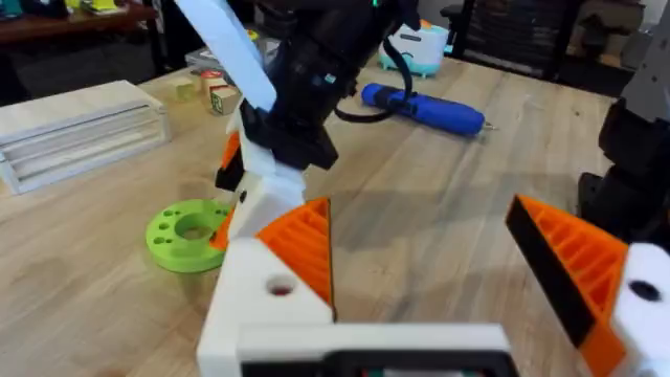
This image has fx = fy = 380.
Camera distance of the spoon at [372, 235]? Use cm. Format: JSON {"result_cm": null}
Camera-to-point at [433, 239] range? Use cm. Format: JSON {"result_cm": 41.3}
